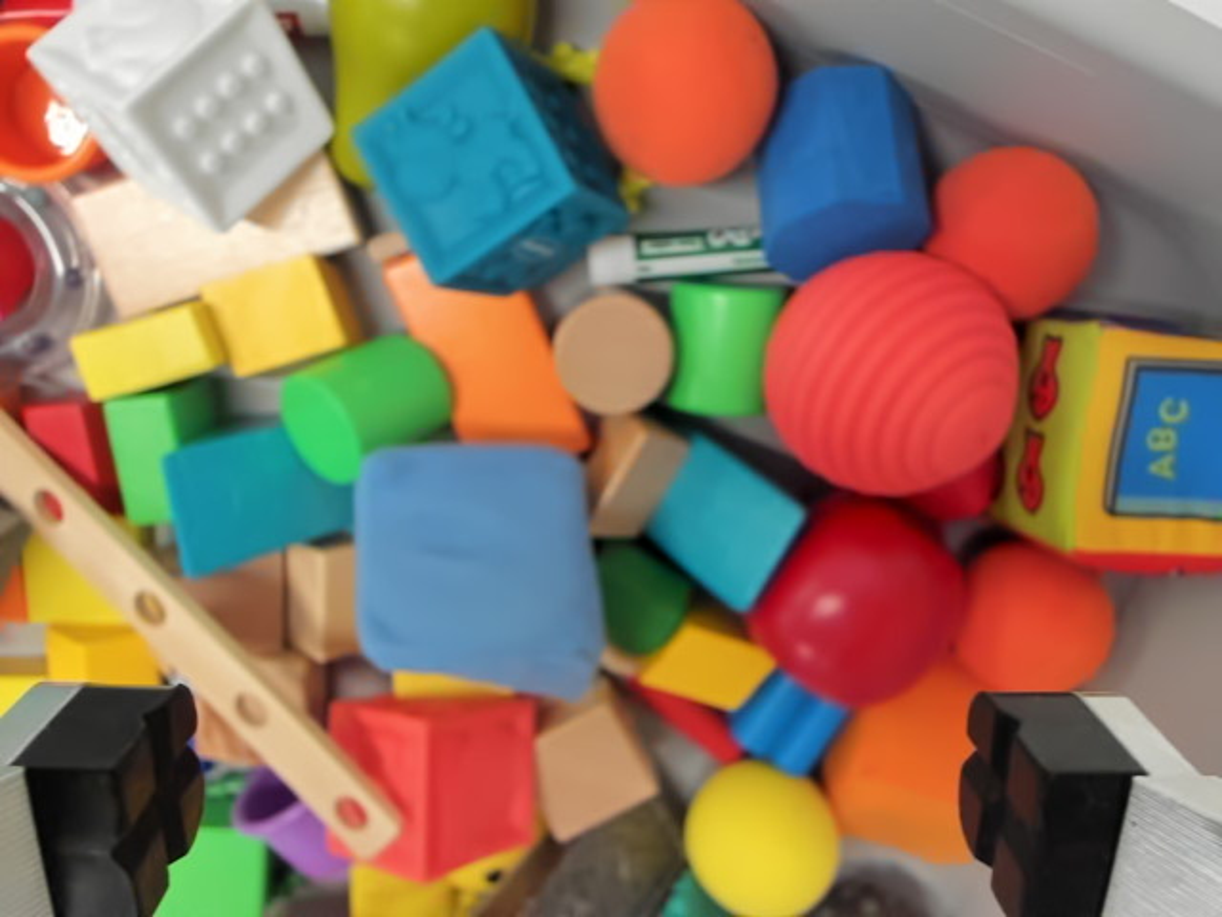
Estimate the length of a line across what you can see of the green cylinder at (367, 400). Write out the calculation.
Real size ≈ 5.9 cm
Edge pixels: (294, 444), (435, 361)
Size in the image = √((435 − 294)² + (444 − 361)²) = 164 px
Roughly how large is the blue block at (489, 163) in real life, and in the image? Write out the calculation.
Real size ≈ 7.7 cm
Edge pixels: (433, 67), (555, 274)
Size in the image = √((555 − 433)² + (274 − 67)²) = 240 px
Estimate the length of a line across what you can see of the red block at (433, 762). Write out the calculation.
Real size ≈ 6.0 cm
Edge pixels: (432, 699), (435, 876)
Size in the image = √((435 − 432)² + (876 − 699)²) = 177 px
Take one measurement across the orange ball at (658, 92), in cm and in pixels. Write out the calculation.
Real size ≈ 5.7 cm
Edge pixels: (594, 92), (776, 92)
Size in the image = 776 − 594 = 182 px
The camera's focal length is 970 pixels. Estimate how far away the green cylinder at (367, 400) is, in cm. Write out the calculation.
Distance from the camera = focal length × real size / size in the image = 970 × 5.9 / 164 = 34.9 cm
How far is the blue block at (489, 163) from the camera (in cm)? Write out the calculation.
Distance from the camera = focal length × real size / size in the image = 970 × 7.7 / 240 = 31.1 cm
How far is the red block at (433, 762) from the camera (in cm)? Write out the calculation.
Distance from the camera = focal length × real size / size in the image = 970 × 6.0 / 177 = 32.9 cm
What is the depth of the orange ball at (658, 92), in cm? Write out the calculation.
Distance from the camera = focal length × real size / size in the image = 970 × 5.7 / 182 = 30.4 cm
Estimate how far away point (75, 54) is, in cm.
29.0
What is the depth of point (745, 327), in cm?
33.9
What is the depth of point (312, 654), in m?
0.383
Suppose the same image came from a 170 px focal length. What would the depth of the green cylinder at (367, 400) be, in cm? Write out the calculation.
Distance from the camera = focal length × real size / size in the image = 170 × 5.9 / 164 = 6.1 cm
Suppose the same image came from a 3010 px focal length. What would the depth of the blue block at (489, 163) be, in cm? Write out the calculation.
Distance from the camera = focal length × real size / size in the image = 3010 × 7.7 / 240 = 96.6 cm
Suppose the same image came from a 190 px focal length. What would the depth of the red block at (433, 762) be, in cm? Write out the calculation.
Distance from the camera = focal length × real size / size in the image = 190 × 6.0 / 177 = 6.4 cm
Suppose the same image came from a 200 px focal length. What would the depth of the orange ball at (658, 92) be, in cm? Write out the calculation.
Distance from the camera = focal length × real size / size in the image = 200 × 5.7 / 182 = 6.3 cm
